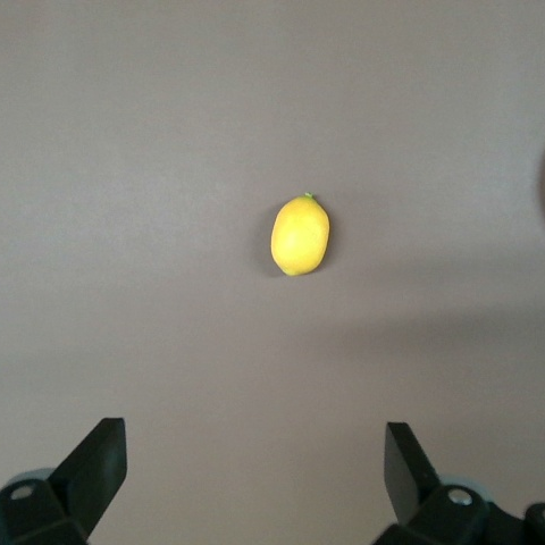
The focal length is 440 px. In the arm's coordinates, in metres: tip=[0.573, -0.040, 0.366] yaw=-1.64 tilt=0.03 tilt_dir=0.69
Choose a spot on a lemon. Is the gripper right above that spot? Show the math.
Lemon: pixel (299, 239)
Where the gripper would land: (282, 308)
Error right in the picture ≈ 0.020 m
Error up in the picture ≈ 0.082 m
Picture right, in the arm's axes = (cos(yaw), sin(yaw)) = (cos(-1.64), sin(-1.64)) = (-0.069, -0.998)
Picture up, in the arm's axes = (-sin(yaw), cos(yaw)) = (0.998, -0.069)
Move = error right * picture right + error up * picture up = 0.020 * (-0.069, -0.998) + 0.082 * (0.998, -0.069) = (0.080, -0.026) m
New position = tip + move = (0.573, -0.040) + (0.080, -0.026) = (0.653, -0.066) m
Distance to move = sqrt(0.080^2 + (-0.026)^2) = 0.084 m
Lined up (within 0.02 m)? 0.084 >= 0.02, so no
